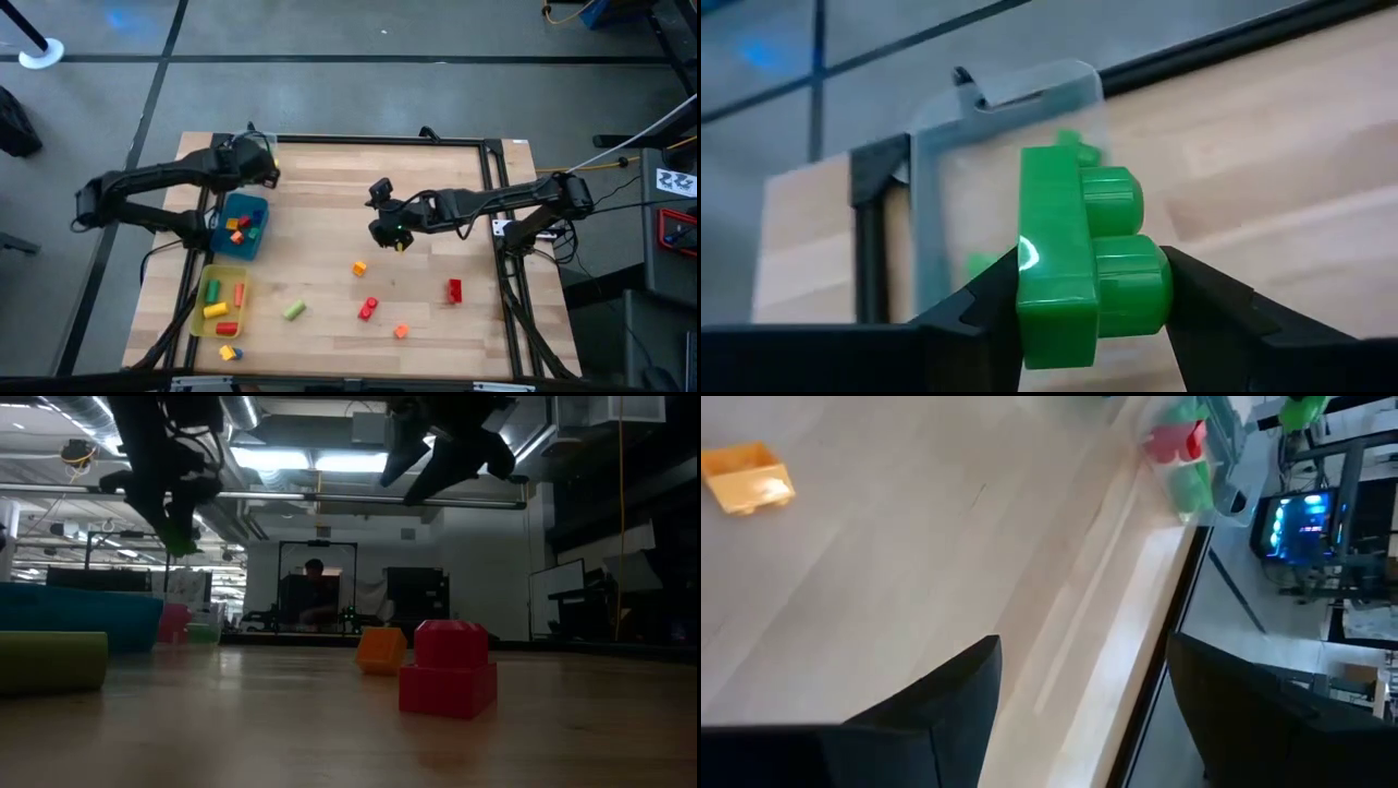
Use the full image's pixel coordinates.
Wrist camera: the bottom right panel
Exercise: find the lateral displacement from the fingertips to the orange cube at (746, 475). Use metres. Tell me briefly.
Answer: Should be 0.158 meters to the left.
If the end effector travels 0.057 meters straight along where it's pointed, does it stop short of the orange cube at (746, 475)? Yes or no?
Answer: yes
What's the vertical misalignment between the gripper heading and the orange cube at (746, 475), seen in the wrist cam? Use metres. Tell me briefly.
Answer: Roughly 0.048 meters up.
